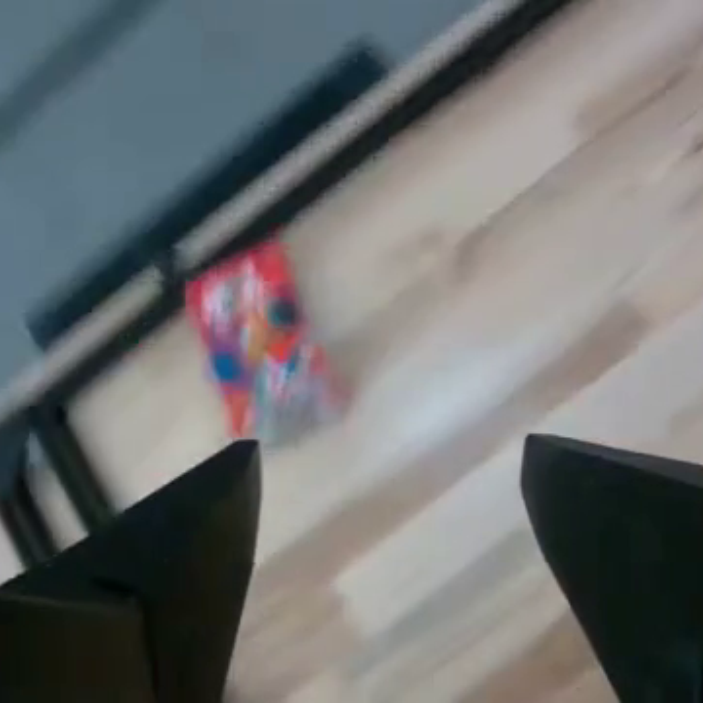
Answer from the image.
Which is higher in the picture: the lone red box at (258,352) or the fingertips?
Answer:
The lone red box at (258,352)
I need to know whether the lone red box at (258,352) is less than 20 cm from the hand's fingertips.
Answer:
No
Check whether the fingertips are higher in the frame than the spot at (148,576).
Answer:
Yes
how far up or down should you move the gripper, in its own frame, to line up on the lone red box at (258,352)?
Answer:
8.7 cm down
